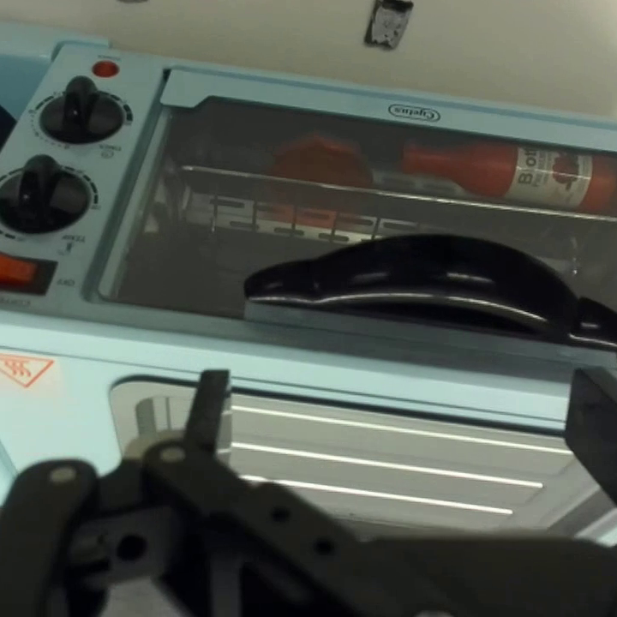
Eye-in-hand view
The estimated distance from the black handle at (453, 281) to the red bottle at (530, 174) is 11.9 cm.
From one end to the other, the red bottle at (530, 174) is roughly 10.0 cm.
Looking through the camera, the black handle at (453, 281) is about 20.9 cm away.
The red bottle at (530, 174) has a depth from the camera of 29.6 cm.
